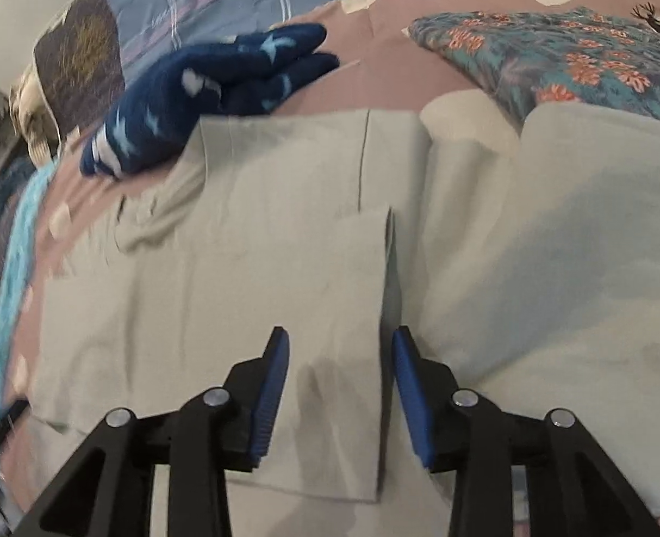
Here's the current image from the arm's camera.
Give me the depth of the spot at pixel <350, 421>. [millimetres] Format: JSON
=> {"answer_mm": 120}
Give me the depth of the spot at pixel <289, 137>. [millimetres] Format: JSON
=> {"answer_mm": 207}
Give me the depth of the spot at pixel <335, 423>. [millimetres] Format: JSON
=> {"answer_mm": 123}
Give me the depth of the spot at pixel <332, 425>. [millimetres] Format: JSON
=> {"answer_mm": 123}
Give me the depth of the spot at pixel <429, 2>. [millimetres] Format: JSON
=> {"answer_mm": 364}
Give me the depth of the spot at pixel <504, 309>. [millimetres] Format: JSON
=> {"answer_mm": 102}
